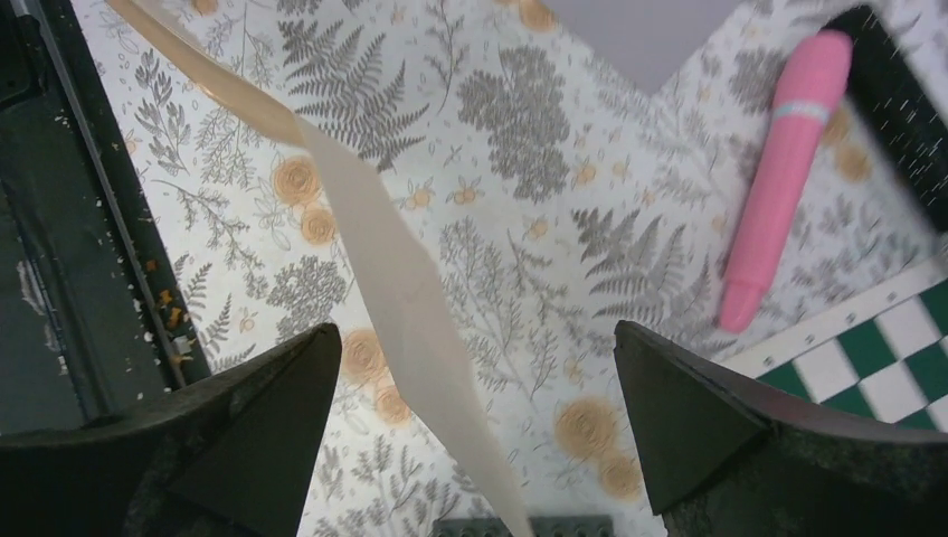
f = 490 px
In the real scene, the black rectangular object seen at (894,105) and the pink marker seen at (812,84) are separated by seven centimetres, point to point.
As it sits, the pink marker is four centimetres tall.
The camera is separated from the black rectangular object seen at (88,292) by thirty-six centimetres.
